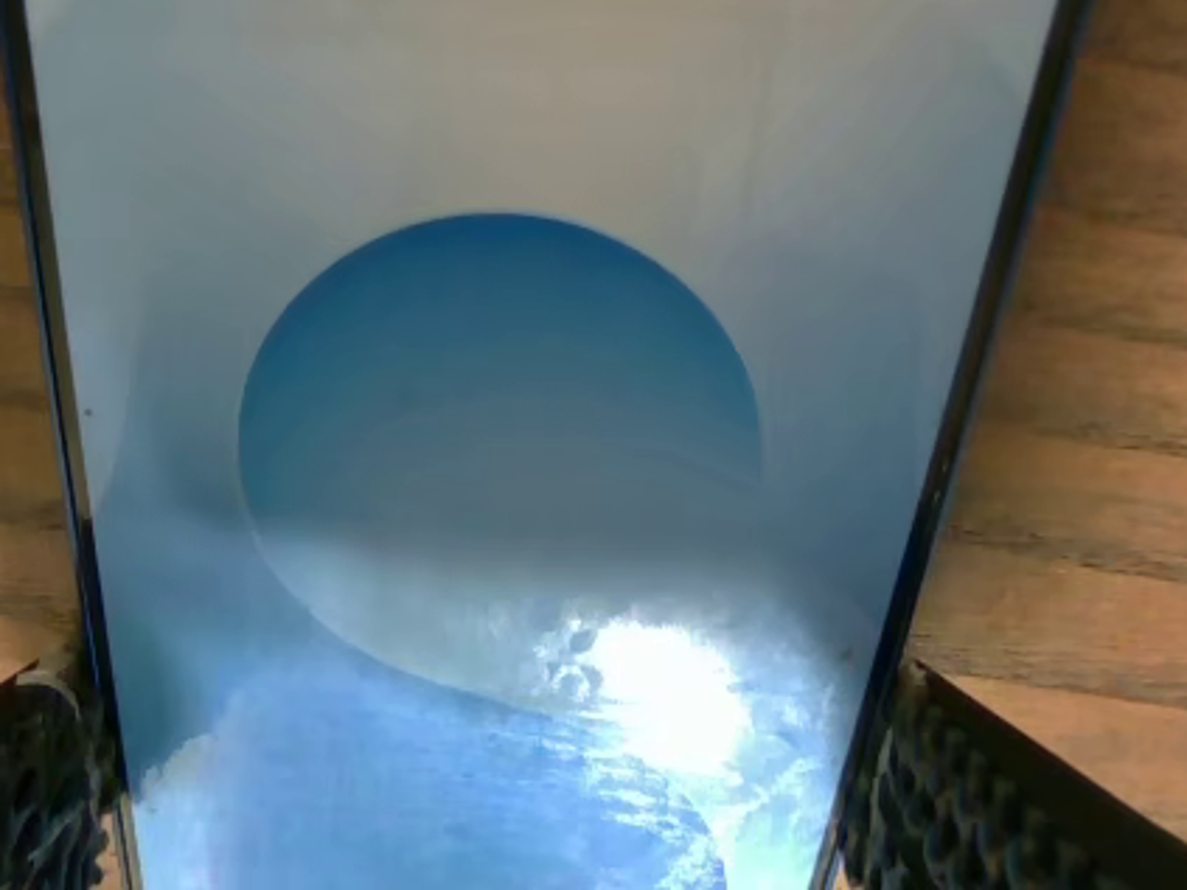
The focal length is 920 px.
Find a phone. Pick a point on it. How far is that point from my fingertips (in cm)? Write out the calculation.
Where the fingertips would meet: pixel (486, 708), depth ≈ 9.5 cm
Phone: pixel (528, 164), depth ≈ 6.7 cm
Ahead = object depth - fingertip depth = 6.7 - 9.5 = -2.8 cm
Right of the fingertips ≈ 0.3 cm
Down from the fingertips ≈ -5.0 cm
Straight-line distance = √(ahead² + right² + down²) = √((-2.8)² + 0.3² + (-5.0)²) = 5.7 cm
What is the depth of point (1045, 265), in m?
0.077
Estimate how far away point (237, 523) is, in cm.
8.0
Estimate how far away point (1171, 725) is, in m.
0.097
